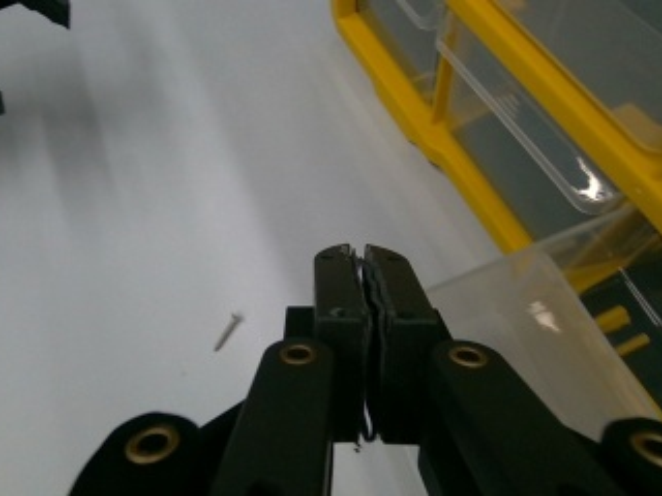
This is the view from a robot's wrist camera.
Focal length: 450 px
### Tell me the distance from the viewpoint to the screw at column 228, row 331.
26.5 centimetres

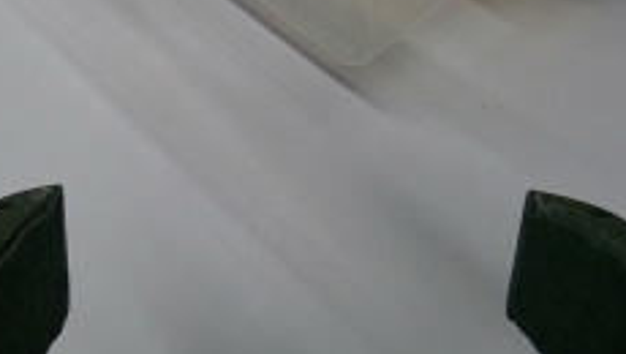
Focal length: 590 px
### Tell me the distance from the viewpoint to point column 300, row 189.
18.0 centimetres

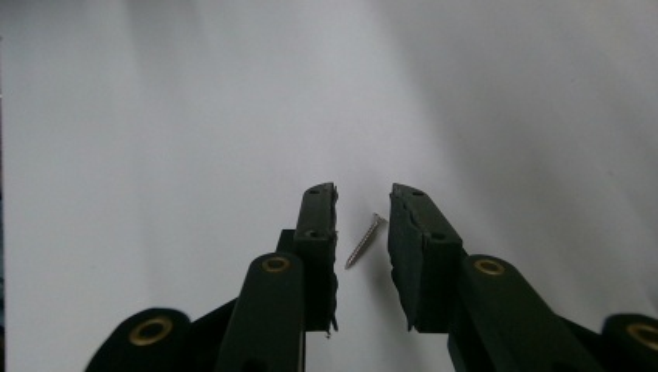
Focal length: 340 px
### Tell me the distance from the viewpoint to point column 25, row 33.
21.0 centimetres

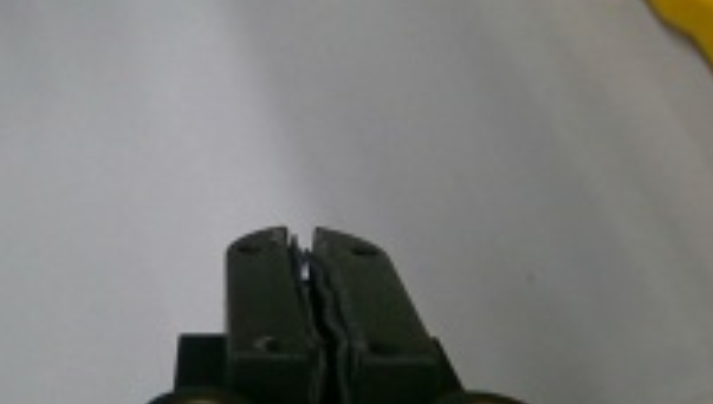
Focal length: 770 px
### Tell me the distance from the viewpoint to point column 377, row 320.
8.2 centimetres

